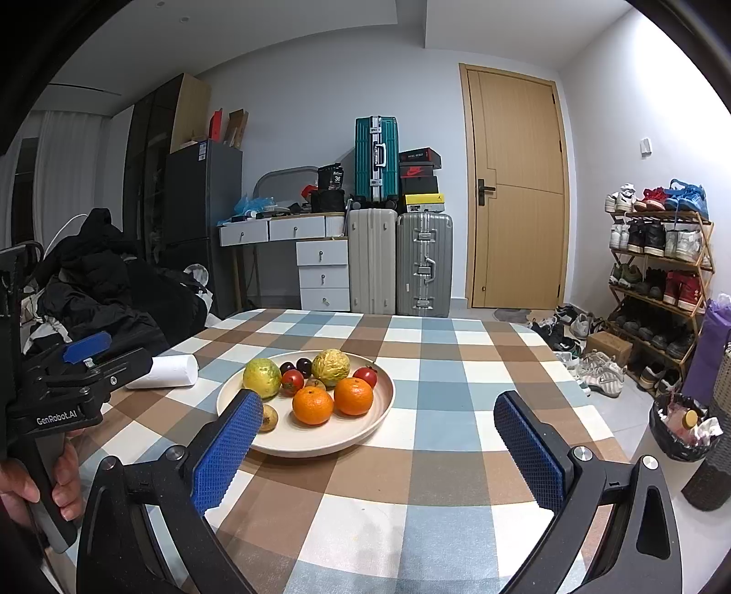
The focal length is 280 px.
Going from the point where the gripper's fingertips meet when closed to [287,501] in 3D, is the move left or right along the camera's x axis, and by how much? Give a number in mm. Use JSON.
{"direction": "left", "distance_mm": 71}

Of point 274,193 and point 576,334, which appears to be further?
point 274,193

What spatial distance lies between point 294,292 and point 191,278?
1.45 m

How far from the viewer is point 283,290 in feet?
7.78

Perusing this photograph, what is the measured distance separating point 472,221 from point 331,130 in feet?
4.64

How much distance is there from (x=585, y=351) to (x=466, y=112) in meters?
2.06

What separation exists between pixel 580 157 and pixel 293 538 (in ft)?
9.54

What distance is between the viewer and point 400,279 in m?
1.79

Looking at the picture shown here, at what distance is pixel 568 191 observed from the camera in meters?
1.93

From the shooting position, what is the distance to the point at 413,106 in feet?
6.09

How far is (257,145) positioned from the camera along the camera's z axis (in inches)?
79.88

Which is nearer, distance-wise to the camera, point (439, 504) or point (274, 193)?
point (439, 504)

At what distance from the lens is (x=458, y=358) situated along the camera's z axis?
41.8 centimetres

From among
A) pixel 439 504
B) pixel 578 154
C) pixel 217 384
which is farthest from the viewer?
pixel 578 154

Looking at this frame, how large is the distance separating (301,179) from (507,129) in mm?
1828

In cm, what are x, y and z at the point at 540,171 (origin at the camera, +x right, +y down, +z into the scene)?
(143.0, -127.5, 192.1)

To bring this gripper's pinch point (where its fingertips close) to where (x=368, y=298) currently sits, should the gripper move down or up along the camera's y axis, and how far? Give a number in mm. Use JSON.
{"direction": "up", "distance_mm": 151}

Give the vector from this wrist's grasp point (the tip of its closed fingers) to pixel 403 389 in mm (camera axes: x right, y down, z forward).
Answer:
(30, 55, 210)

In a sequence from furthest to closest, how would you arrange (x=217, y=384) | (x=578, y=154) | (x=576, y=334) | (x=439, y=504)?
1. (x=578, y=154)
2. (x=576, y=334)
3. (x=217, y=384)
4. (x=439, y=504)

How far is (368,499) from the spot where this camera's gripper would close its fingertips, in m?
0.12

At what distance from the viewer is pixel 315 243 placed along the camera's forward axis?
5.813 ft

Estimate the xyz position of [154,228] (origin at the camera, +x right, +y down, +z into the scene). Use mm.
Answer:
(-2067, -807, 1881)

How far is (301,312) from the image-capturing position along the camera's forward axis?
0.67m

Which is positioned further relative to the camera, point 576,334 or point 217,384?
point 576,334

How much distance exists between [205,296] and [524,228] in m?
2.35

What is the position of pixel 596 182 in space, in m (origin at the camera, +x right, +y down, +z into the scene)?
(1.795, -1.102, 1.580)

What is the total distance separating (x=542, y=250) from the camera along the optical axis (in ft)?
7.00
